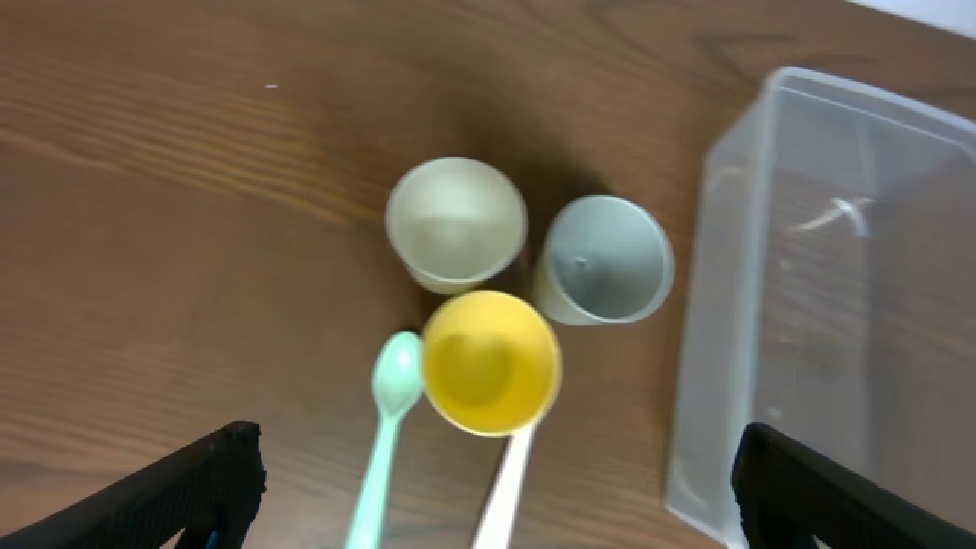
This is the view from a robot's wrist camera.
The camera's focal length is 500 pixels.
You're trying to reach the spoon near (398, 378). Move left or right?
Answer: Left.
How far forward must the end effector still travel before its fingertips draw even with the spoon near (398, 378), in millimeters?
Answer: About 195 mm along the axis.
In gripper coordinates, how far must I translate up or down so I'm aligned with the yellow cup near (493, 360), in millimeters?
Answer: You'd move 130 mm down.
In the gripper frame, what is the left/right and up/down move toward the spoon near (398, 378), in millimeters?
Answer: Move 61 mm left and 135 mm down.
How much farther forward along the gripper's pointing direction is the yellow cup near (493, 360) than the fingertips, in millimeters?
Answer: 209 mm more.
